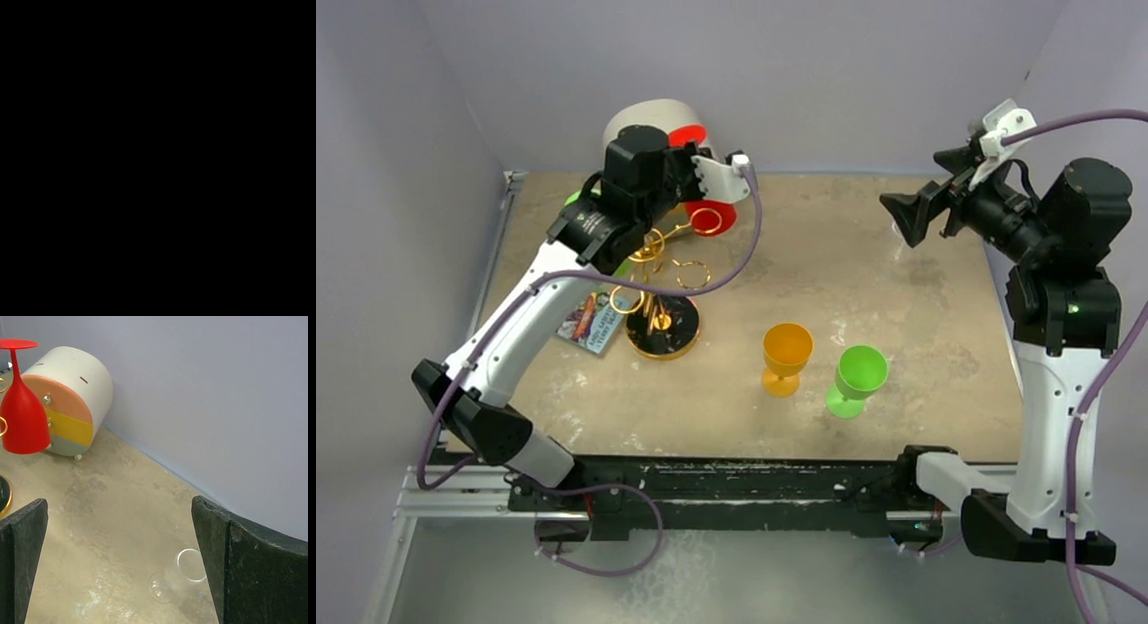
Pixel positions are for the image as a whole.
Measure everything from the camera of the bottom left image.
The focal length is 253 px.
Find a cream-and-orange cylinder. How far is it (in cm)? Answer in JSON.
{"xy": [68, 393], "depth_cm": 56.2}
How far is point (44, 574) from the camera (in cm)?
55.6
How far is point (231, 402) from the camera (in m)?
0.58
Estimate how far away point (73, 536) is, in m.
0.62
